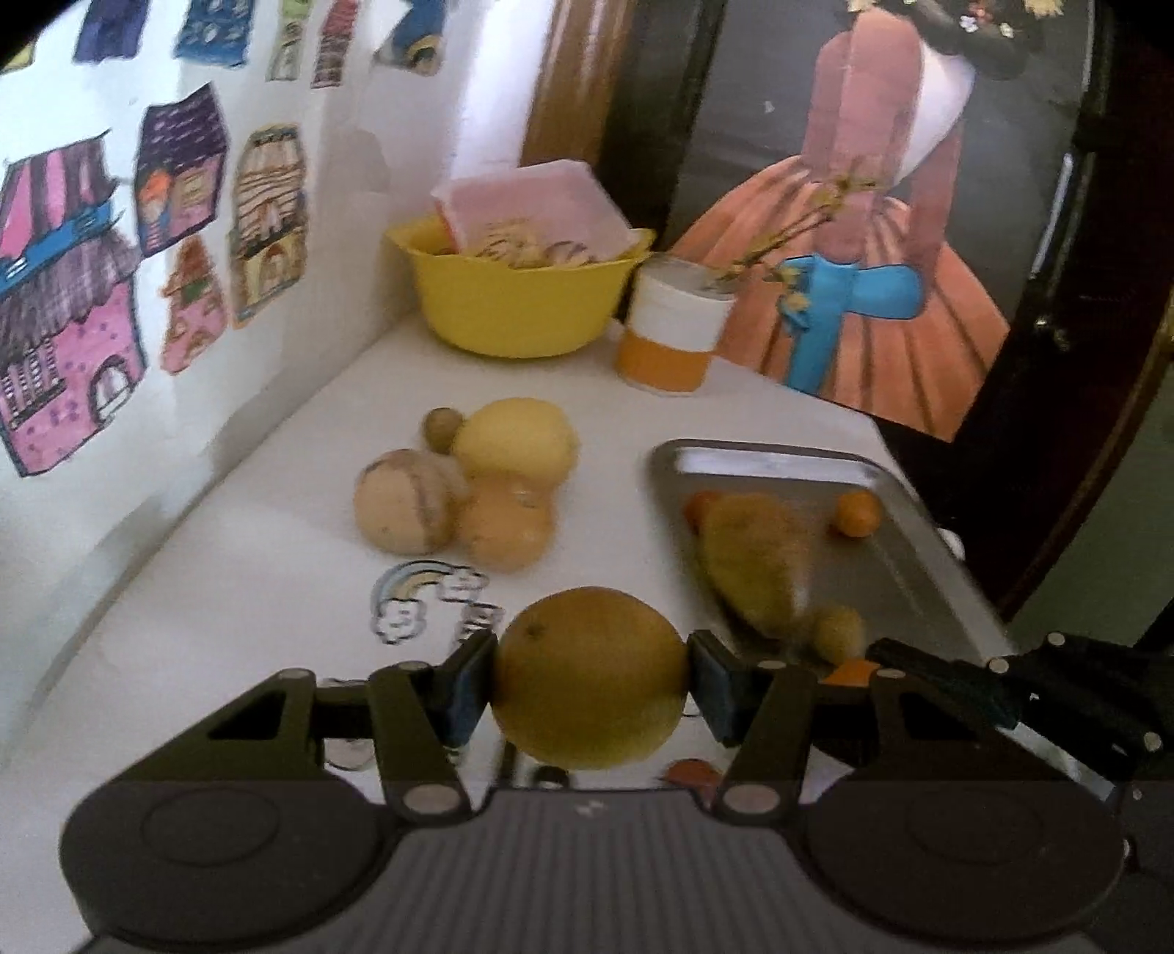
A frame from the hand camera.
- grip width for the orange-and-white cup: 7.7 centimetres
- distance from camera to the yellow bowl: 36.9 centimetres
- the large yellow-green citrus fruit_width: 4.4 centimetres
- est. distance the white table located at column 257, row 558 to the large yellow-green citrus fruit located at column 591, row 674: 18.7 centimetres
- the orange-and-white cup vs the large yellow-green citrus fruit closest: The large yellow-green citrus fruit
